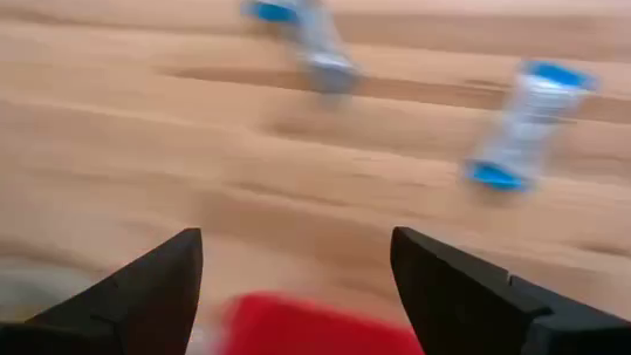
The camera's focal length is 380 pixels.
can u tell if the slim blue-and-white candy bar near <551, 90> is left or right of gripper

Right.

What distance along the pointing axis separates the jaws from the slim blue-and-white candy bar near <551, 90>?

Approx. 17.6 centimeters.

